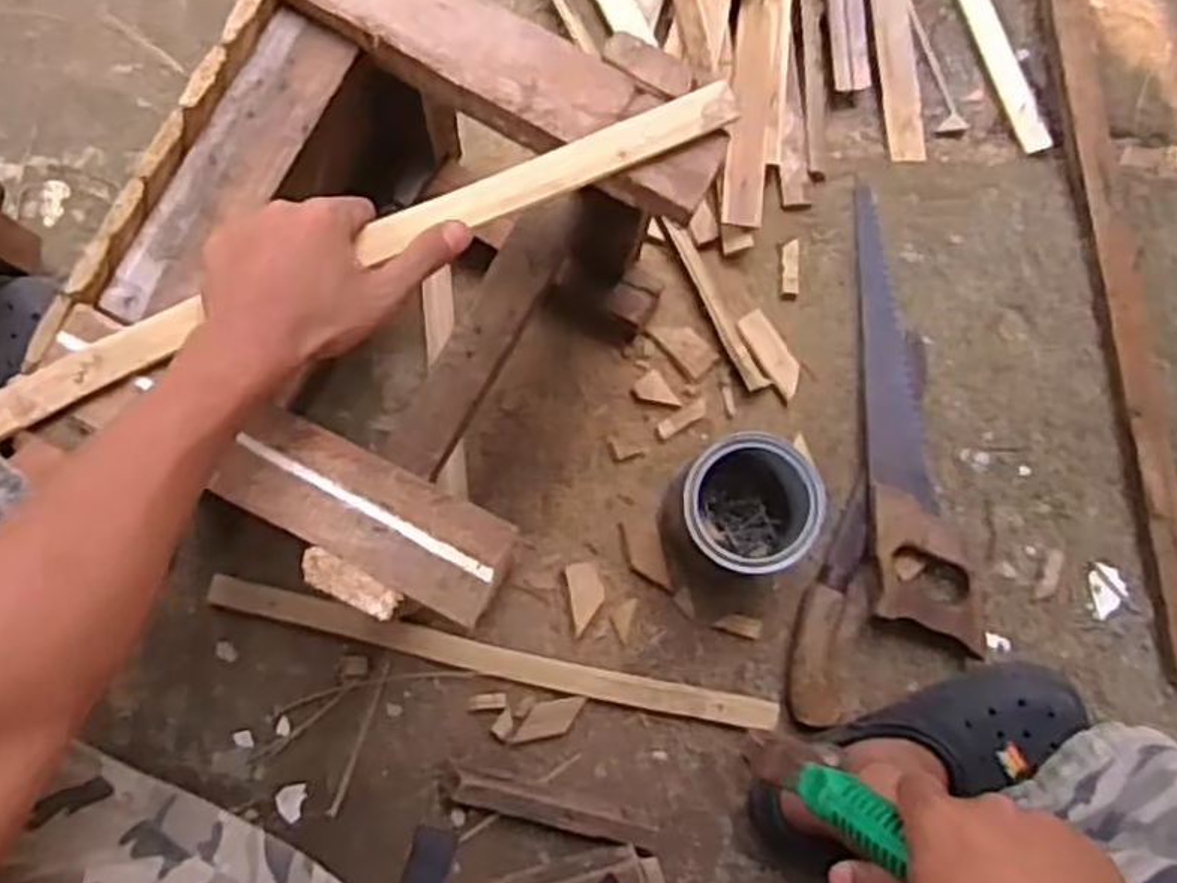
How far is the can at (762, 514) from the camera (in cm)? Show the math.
Edge pixels: (679, 505), (827, 505)
Actual size ≈ 12.3 cm
Size in the image = 827 − 679 = 148 px
Focal length ≈ 970 px
Depth = focal length × actual size / size in the image = 970 × 12.3 / 148 = 80.6 cm
